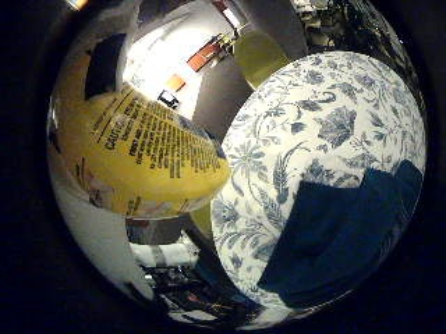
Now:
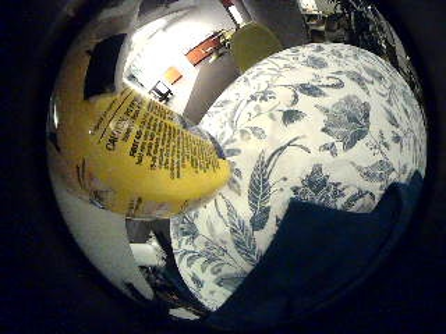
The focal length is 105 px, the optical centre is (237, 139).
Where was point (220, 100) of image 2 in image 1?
[241, 114]
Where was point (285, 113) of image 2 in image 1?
[292, 125]
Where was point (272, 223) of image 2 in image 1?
[291, 197]
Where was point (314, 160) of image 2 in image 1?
[313, 156]
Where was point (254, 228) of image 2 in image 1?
[280, 203]
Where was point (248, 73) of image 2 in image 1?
[260, 89]
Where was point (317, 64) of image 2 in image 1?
[315, 80]
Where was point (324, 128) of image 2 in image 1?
[319, 134]
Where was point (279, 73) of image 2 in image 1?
[286, 91]
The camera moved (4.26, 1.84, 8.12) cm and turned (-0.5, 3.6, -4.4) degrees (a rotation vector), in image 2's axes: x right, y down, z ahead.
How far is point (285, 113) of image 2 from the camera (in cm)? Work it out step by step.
Same point in image 1: (292, 125)
Lens distortion: too large to triangulate
Depth ≈ 16.5 cm
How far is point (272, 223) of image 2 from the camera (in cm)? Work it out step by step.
Same point in image 1: (291, 197)
Lens distortion: too large to triangulate
Depth ≈ 10.4 cm
